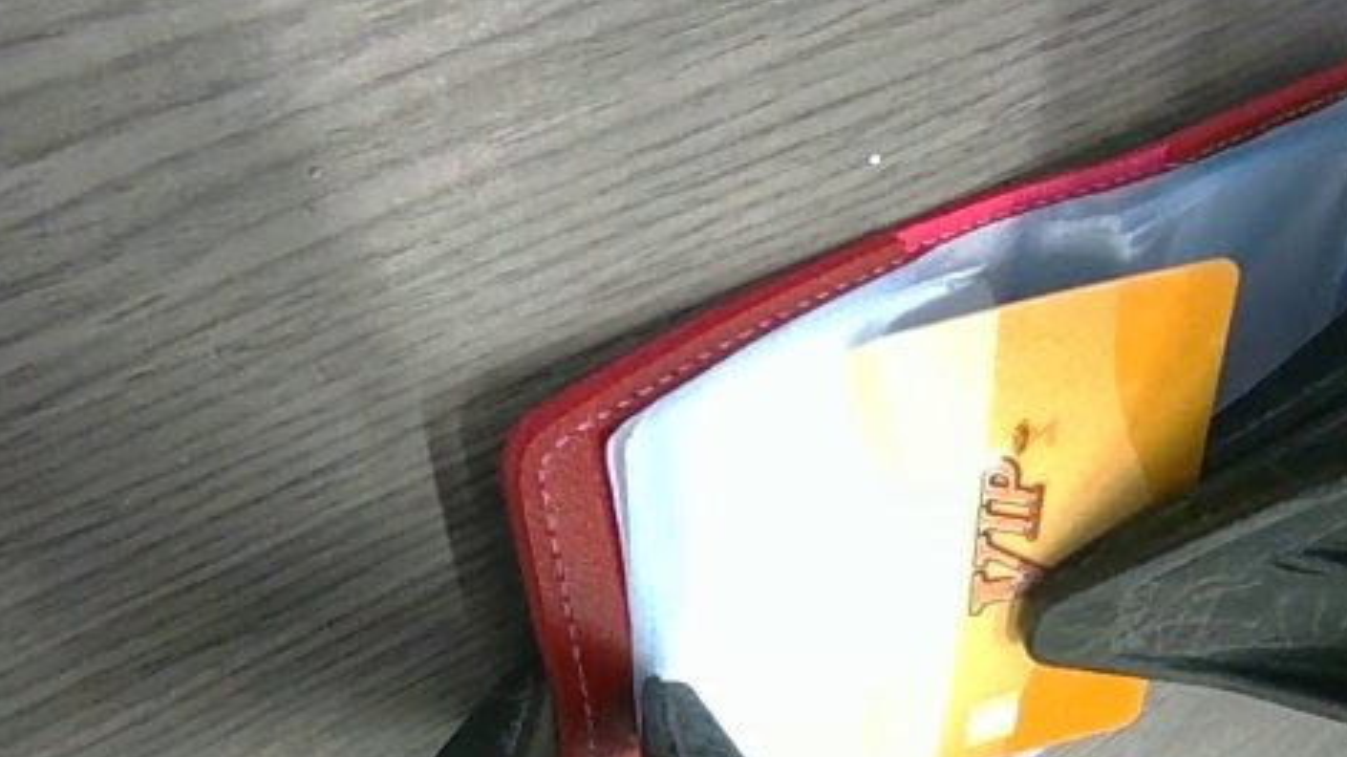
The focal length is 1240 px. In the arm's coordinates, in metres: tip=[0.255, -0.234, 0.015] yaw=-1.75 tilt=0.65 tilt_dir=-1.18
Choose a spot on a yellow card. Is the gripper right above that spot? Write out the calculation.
Yellow card: pixel (1027, 402)
Where the gripper would land: (584, 694)
Error right in the picture: about 0.060 m
Error up in the picture: about 0.027 m
Picture right, in the arm's axes = (cos(yaw), sin(yaw)) = (cos(-1.75), sin(-1.75)) = (-0.178, -0.984)
Picture up, in the arm's axes = (-sin(yaw), cos(yaw)) = (0.984, -0.178)
Move = error right * picture right + error up * picture up = 0.060 * (-0.178, -0.984) + 0.027 * (0.984, -0.178) = (0.016, -0.064) m
Goal = tip + move = (0.255, -0.234) + (0.016, -0.064) = (0.271, -0.298) m
Distance to move = sqrt(0.016^2 + (-0.064)^2) = 0.066 m
Lined up (within 0.02 m)? 0.066 >= 0.02, so no
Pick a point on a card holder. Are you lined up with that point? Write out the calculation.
Card holder: pixel (1104, 222)
Where the gripper would land: (584, 694)
Error right in the picture: about 0.074 m
Error up in the picture: about 0.048 m
Picture right, in the arm's axes = (cos(yaw), sin(yaw)) = (cos(-1.75), sin(-1.75)) = (-0.178, -0.984)
Picture up, in the arm's axes = (-sin(yaw), cos(yaw)) = (0.984, -0.178)
Move = error right * picture right + error up * picture up = 0.074 * (-0.178, -0.984) + 0.048 * (0.984, -0.178) = (0.034, -0.081) m
Goal = tip + move = (0.255, -0.234) + (0.034, -0.081) = (0.289, -0.315) m
Distance to move = sqrt(0.034^2 + (-0.081)^2) = 0.088 m
Lined up (within 0.02 m)? 0.088 >= 0.02, so no
